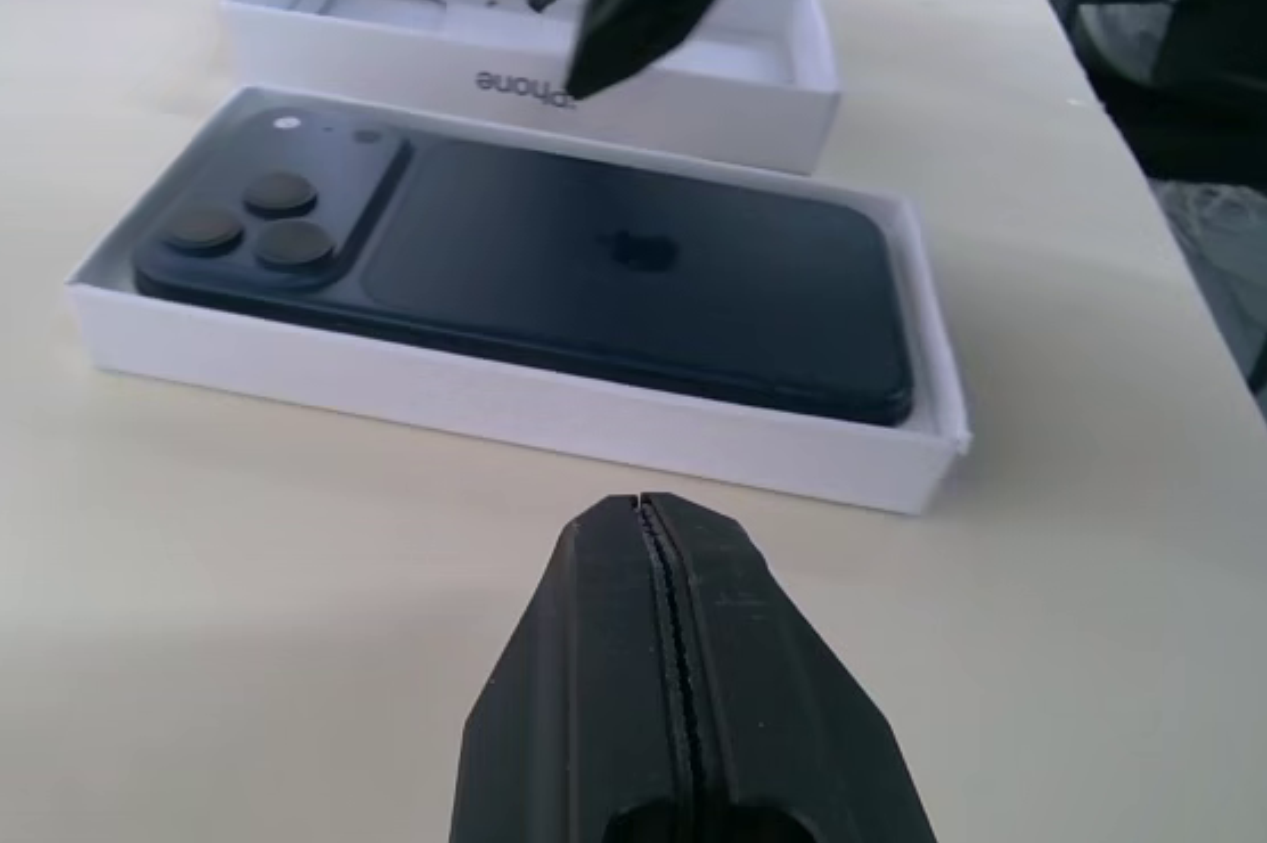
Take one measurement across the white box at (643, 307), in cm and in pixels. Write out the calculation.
Actual size ≈ 17.2 cm
Edges: (127, 215), (952, 363)
Apparent size = √((952 − 127)² + (363 − 215)²) = 838 px
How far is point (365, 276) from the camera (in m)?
0.173
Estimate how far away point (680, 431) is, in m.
0.167
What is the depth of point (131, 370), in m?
0.180
